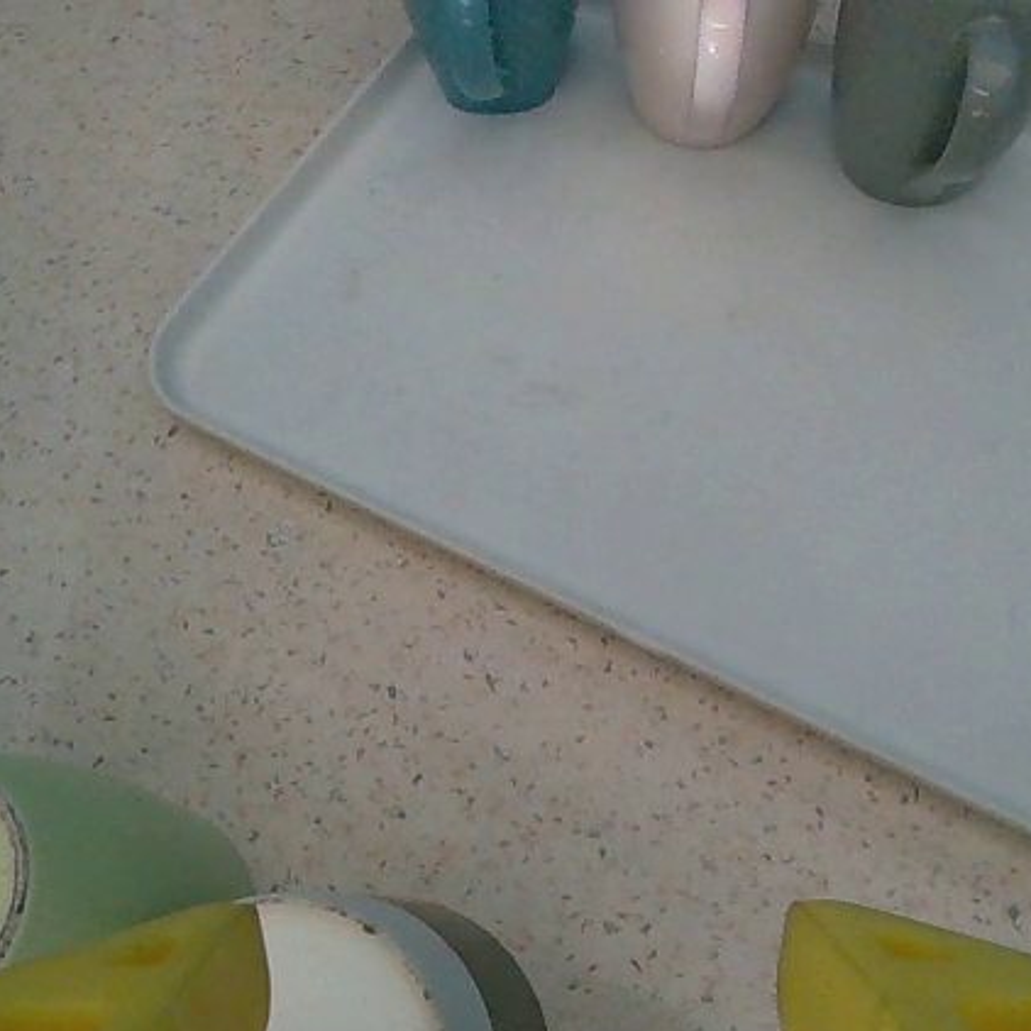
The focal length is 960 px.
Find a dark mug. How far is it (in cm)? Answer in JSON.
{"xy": [489, 42], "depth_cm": 31.6}
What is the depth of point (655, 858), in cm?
27.6
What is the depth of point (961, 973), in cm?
7.3
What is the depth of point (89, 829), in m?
0.21
